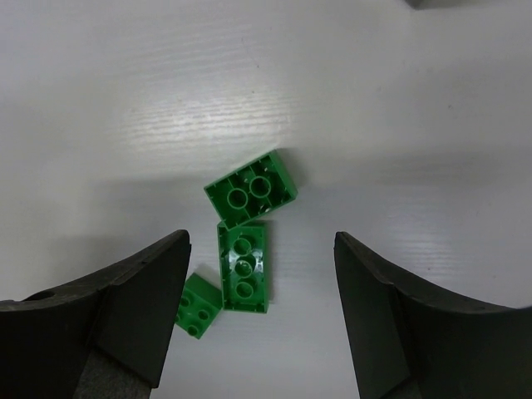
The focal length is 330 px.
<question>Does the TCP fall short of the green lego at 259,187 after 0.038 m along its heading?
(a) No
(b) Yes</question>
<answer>(b)</answer>
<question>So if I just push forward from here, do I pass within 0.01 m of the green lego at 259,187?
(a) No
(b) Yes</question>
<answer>(a)</answer>
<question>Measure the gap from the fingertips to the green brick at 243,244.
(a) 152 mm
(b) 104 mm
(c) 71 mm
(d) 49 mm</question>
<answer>(c)</answer>
